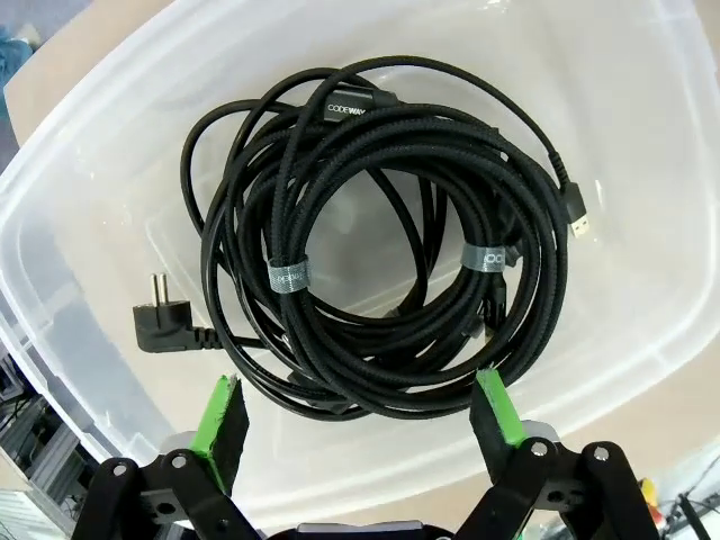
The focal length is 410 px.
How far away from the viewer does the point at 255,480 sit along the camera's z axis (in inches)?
13.16

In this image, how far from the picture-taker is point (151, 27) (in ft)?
0.326

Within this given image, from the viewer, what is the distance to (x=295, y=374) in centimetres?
19.8

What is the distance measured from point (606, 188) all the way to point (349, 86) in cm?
16.1

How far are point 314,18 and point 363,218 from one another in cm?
11.3

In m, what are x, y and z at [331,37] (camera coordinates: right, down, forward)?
(-0.013, -0.118, 0.177)

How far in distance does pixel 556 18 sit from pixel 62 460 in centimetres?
139.1

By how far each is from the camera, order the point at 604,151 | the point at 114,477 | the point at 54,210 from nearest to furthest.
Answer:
the point at 114,477, the point at 54,210, the point at 604,151

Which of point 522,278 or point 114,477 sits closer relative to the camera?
point 114,477

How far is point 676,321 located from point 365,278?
0.177m

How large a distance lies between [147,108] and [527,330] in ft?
0.711

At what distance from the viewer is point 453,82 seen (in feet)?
0.652

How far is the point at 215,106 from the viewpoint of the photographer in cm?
19.3

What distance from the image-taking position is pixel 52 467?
849 mm

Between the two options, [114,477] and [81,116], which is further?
[81,116]

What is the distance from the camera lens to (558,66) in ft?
0.608

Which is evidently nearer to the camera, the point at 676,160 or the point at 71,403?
the point at 676,160

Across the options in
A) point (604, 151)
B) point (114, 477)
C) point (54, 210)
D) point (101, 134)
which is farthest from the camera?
point (604, 151)

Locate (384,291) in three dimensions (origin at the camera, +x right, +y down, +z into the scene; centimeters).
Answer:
(1.6, 0.8, 24.9)

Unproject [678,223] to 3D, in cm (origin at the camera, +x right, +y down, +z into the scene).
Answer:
(15.6, -2.7, 15.3)

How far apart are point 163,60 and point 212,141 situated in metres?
0.090

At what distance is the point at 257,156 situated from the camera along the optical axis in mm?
173

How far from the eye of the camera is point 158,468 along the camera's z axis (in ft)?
0.300
